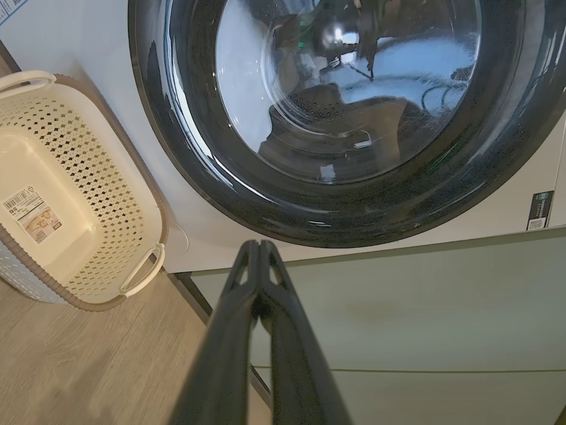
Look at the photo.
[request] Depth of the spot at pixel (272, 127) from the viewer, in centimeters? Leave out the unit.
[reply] 40.7
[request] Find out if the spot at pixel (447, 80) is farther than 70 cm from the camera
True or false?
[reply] false
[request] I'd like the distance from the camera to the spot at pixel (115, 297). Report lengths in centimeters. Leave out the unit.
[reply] 38.8
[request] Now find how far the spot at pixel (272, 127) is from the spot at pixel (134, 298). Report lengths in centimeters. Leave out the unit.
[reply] 44.9
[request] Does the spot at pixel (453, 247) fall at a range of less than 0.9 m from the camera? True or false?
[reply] true
